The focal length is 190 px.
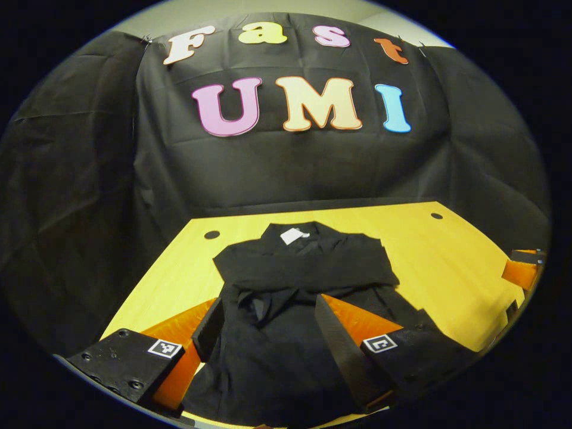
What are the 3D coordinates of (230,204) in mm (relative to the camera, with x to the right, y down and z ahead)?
(-247, -51, 822)

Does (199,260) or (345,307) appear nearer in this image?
(345,307)

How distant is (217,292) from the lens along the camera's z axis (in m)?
0.319

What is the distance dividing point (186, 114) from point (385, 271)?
0.923 m

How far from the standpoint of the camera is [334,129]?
704 mm

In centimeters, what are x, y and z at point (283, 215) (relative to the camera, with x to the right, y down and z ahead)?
(-0.7, 0.4, 64.5)

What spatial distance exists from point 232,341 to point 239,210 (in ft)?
2.227

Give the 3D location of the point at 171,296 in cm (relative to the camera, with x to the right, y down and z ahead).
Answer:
(-22.6, 19.1, 29.8)

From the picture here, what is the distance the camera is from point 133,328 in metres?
0.199

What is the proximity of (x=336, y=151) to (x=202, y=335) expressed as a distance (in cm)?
81.3

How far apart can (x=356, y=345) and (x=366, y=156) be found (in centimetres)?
83.4

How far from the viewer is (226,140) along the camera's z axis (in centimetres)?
69.8

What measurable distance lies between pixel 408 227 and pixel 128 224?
102.0 cm

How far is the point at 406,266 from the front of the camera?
352 mm

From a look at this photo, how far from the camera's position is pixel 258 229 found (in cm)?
56.5

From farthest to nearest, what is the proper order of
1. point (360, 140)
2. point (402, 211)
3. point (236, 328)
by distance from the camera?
1. point (360, 140)
2. point (402, 211)
3. point (236, 328)

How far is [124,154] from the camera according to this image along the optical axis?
1.771 feet

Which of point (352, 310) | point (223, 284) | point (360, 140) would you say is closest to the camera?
point (352, 310)

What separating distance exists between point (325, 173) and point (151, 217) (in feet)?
2.779

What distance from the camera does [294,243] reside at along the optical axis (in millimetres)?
464

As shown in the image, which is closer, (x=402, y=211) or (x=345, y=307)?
(x=345, y=307)

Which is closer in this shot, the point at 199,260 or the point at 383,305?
the point at 383,305

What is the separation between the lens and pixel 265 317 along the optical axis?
26.0cm
